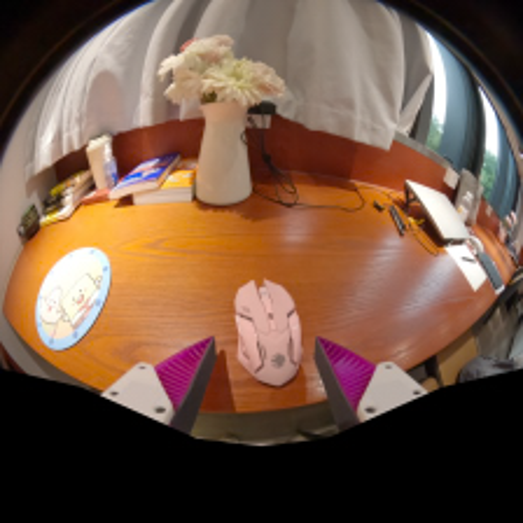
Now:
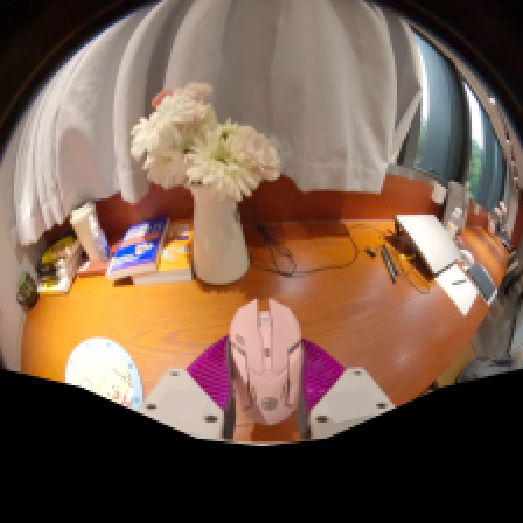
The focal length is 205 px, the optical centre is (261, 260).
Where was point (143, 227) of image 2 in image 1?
[154, 160]
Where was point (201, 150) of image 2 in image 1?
[217, 71]
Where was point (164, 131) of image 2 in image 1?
[189, 56]
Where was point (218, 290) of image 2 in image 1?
[215, 209]
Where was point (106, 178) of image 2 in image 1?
[127, 114]
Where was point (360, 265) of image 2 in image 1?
[367, 213]
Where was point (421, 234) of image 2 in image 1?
[431, 202]
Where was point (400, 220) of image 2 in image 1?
[409, 184]
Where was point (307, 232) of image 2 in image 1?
[314, 181]
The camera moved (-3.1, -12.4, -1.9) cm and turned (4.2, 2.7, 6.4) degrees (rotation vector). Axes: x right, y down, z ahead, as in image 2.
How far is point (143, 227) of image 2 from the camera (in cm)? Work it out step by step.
Same point in image 1: (154, 160)
Lens distortion: too large to triangulate
Estimated depth ≈ 50.4 cm
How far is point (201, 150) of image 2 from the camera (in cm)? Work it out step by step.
Same point in image 1: (217, 71)
Lens distortion: too large to triangulate
Estimated depth ≈ 24.0 cm
